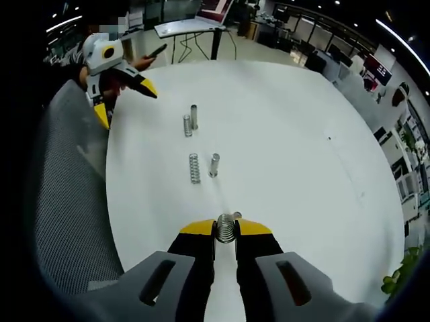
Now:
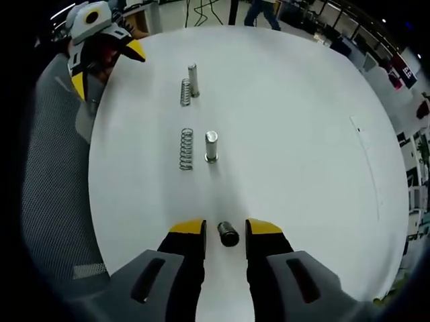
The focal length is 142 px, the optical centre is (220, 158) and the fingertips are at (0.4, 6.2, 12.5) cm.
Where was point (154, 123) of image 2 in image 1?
[165, 149]
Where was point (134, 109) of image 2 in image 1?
[145, 138]
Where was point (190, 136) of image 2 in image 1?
[196, 159]
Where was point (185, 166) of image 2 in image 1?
[195, 180]
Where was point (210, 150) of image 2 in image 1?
[213, 167]
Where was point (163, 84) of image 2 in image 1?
[167, 117]
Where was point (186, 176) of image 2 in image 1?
[196, 188]
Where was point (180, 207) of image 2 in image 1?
[193, 213]
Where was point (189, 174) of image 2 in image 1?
[198, 186]
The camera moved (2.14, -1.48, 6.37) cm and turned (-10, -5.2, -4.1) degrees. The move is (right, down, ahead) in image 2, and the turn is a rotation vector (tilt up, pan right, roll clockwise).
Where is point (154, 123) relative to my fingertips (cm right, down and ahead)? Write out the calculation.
Match in image 1: (165, 149)
Lens distortion: too large to triangulate
Depth ≈ 19.4 cm
Right of the camera ≈ -10.0 cm
Down from the camera ≈ -5.3 cm
From the fingertips = (right, down, depth) - fingertips = (-10.0, -5.3, 19.4) - (0.4, 6.2, 12.5) = (-10.4, -11.5, 6.9) cm
Is that point where the fingertips would close? no
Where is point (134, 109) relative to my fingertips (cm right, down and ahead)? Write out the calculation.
Match in image 1: (145, 138)
Lens distortion: too large to triangulate
Depth ≈ 20.1 cm
Right of the camera ≈ -14.8 cm
Down from the camera ≈ -8.3 cm
From the fingertips = (right, down, depth) - fingertips = (-14.8, -8.3, 20.1) - (0.4, 6.2, 12.5) = (-15.2, -14.5, 7.6) cm
Is that point where the fingertips would close? no
